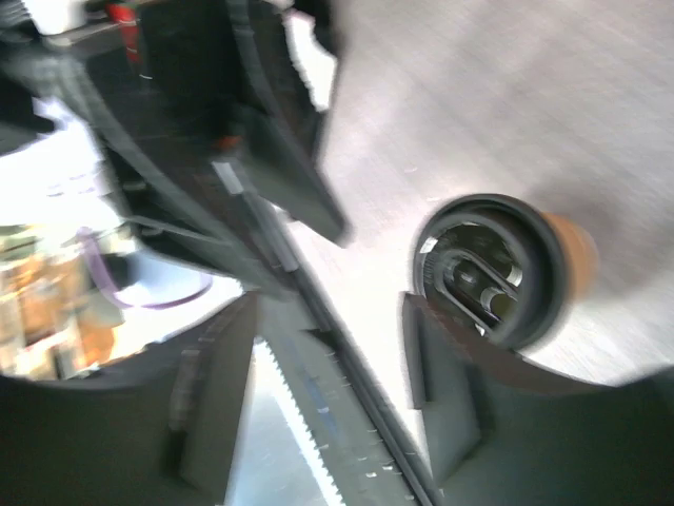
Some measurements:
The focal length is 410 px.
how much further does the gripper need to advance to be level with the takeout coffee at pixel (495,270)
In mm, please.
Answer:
about 40 mm
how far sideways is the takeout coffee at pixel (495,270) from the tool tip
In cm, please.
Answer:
right by 7.9 cm
